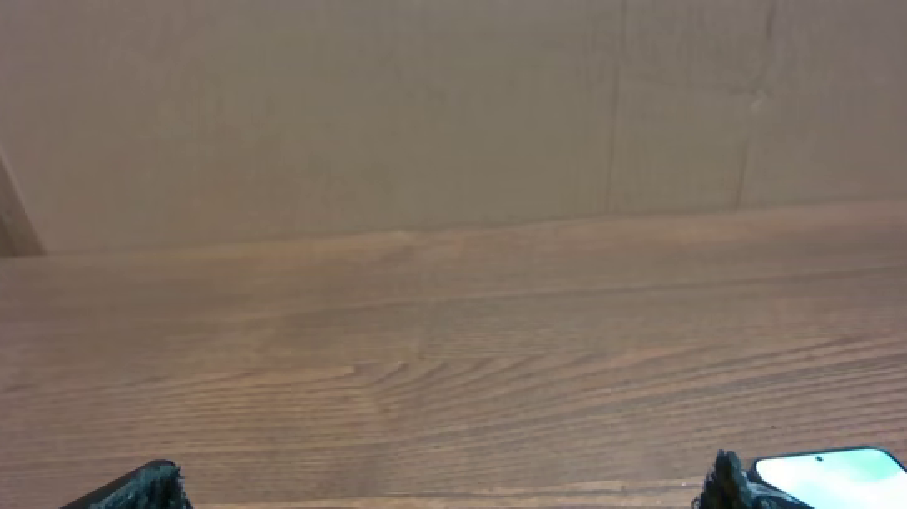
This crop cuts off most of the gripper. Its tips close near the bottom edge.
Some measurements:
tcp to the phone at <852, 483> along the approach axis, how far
around 132 millimeters
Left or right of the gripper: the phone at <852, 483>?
right
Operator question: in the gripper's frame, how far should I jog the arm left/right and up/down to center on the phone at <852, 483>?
203 millimeters right, 130 millimeters down
